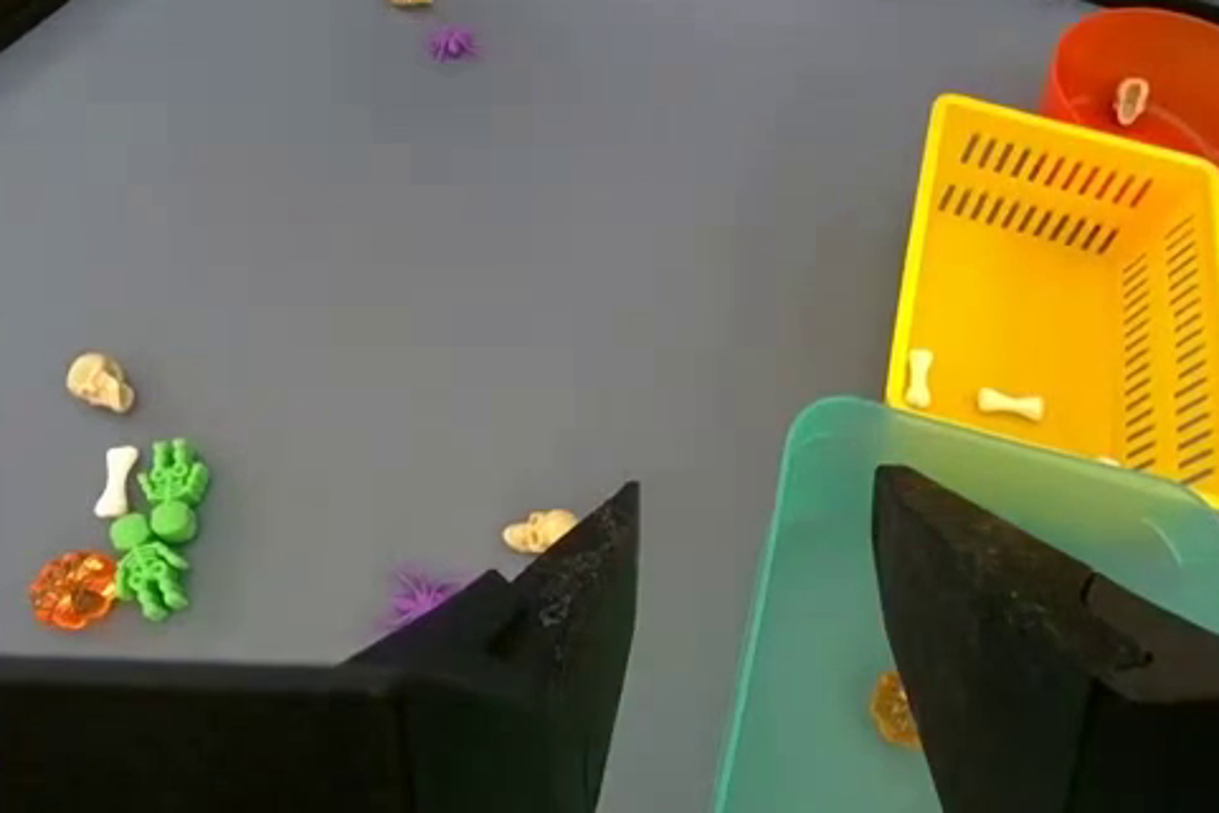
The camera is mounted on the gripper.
Not the length, the width: how wide is the orange pumpkin at 72,593?
0.9 inches
Identify the one closer to the camera: the purple spider at 454,44 or the white bone at 122,457.
the white bone
